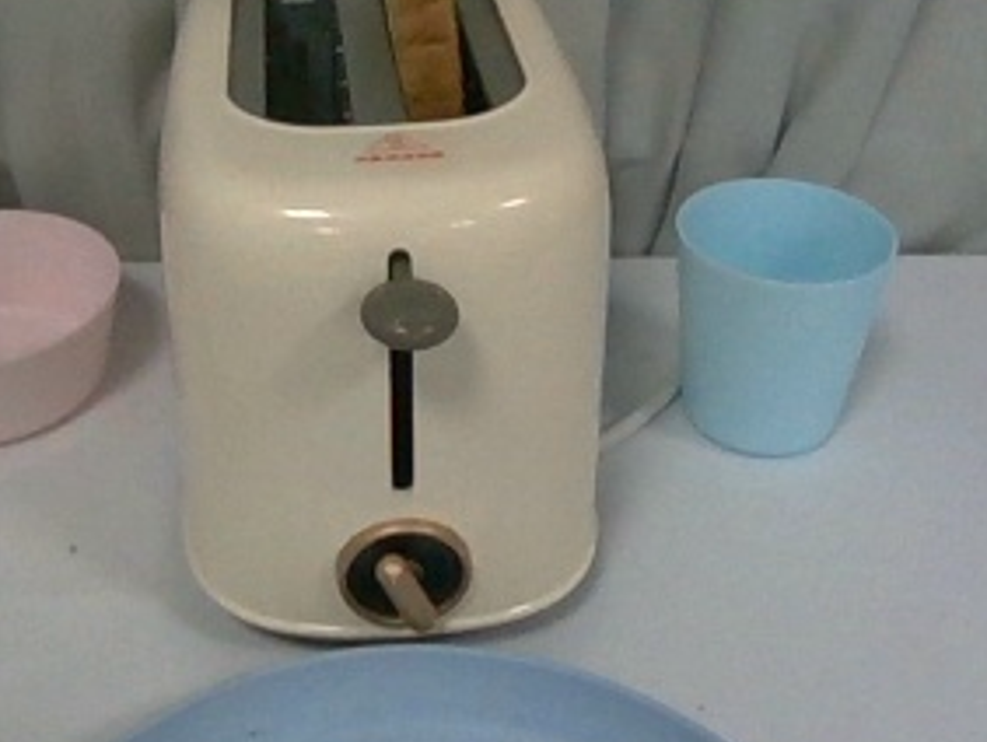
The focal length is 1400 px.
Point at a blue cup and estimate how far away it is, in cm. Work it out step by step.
Location: (743, 369)
Endpoints: (787, 180), (787, 453)
Apparent size = 453 - 180 = 273 px
True size ≈ 9.8 cm
Distance from the camera = focal length · true size / apparent size = 1400 · 9.8 / 273 = 50.3 cm
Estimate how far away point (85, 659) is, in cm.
42.3
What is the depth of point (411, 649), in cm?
38.9
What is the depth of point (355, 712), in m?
0.385
